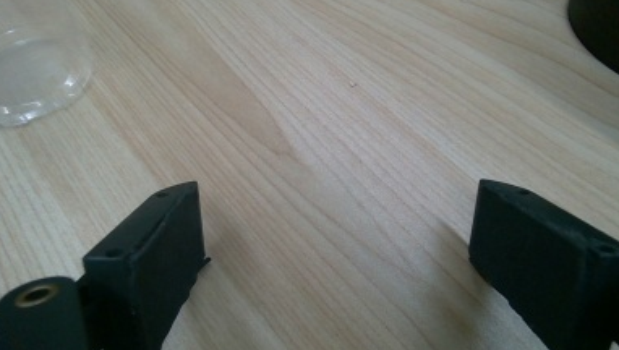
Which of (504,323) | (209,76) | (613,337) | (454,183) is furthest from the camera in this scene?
(209,76)

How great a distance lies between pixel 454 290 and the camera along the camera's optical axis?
0.096 metres

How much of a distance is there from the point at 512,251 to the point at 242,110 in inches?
3.67

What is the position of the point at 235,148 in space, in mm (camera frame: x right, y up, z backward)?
(-25, 9, -118)

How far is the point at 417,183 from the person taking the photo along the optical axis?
11.2 cm

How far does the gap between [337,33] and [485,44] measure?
0.060m

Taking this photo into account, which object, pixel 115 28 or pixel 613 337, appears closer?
pixel 613 337

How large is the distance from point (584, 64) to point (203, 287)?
16.2 cm

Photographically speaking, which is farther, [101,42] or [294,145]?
[101,42]

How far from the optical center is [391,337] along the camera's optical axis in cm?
9.0

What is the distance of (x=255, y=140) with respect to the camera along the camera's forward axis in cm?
12.0

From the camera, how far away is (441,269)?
0.324ft

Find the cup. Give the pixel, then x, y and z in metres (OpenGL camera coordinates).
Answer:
[20,60], at (-0.115, 0.045, -0.137)

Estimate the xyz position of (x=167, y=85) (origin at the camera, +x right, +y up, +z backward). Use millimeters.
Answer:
(-54, 34, -132)

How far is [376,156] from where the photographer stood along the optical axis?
0.117m

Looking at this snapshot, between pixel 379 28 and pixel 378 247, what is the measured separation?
0.313ft

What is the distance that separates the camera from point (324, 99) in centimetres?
12.9

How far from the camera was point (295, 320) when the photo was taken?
0.302ft
